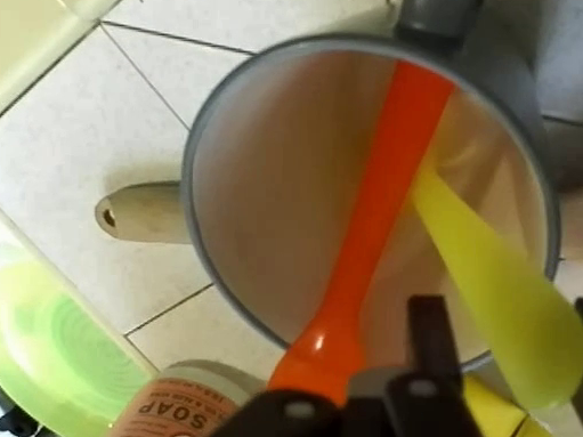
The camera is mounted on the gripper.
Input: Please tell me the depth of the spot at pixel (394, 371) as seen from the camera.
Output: It's 0.151 metres away.
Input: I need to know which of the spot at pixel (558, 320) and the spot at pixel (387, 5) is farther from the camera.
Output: The spot at pixel (387, 5) is farther.
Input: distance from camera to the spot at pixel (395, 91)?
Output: Its depth is about 0.234 metres.
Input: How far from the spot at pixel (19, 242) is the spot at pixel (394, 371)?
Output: Close to 0.286 metres.
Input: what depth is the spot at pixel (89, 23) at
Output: Maybe 0.324 metres.
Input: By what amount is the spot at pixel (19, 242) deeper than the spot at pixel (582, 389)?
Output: Around 0.243 metres deeper.
